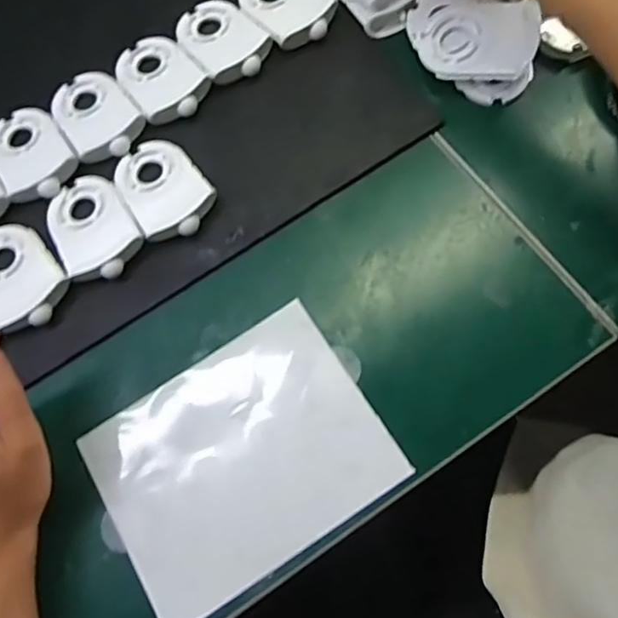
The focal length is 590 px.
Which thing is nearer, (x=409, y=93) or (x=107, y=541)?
(x=107, y=541)

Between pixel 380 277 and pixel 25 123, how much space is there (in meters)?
0.309

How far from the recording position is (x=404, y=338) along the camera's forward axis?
39.4 centimetres

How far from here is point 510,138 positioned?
0.442m

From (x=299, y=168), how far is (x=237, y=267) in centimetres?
8.8

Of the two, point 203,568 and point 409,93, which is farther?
point 409,93

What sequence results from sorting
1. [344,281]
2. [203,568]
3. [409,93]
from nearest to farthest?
[203,568]
[344,281]
[409,93]

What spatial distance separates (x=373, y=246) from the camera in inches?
16.34

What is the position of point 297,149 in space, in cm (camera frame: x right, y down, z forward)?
(-0.9, -12.0, 44.1)

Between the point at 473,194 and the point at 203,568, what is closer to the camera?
the point at 203,568

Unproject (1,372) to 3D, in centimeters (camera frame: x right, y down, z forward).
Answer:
(-17.1, 3.5, 33.0)

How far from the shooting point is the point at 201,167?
439 mm

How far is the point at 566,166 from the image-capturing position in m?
0.435

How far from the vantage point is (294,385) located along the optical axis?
39.6 centimetres

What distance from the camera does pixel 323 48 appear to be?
465 mm

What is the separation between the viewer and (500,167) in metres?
0.437

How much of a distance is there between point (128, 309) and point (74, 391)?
6.5 centimetres

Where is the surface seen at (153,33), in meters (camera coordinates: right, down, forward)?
(-0.130, -0.230, 0.486)

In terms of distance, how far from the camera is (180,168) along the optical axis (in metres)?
0.440

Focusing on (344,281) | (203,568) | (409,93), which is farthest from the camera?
(409,93)

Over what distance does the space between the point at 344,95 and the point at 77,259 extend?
0.233 m

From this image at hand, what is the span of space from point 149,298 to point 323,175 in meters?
0.154

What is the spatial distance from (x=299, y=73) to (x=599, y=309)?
0.279 meters
